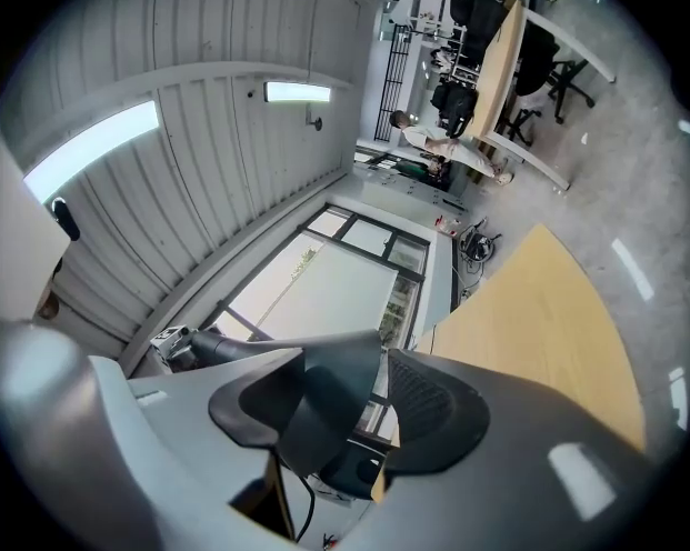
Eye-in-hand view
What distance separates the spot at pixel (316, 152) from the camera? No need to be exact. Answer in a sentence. The camera is 9 ft from the spot at pixel (316, 152).
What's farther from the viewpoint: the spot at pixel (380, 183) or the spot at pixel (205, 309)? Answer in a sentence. The farther one is the spot at pixel (380, 183).
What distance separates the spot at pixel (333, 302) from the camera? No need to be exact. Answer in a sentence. It's about 7 ft away.
